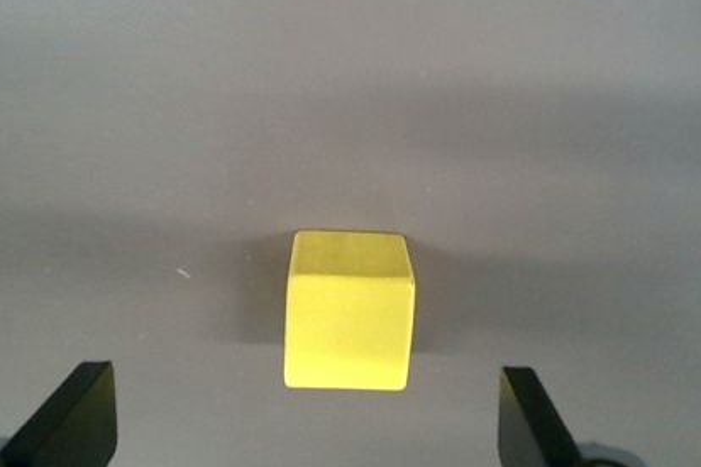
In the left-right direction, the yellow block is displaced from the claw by 0.9 cm to the right.
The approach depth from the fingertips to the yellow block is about 9.0 cm.
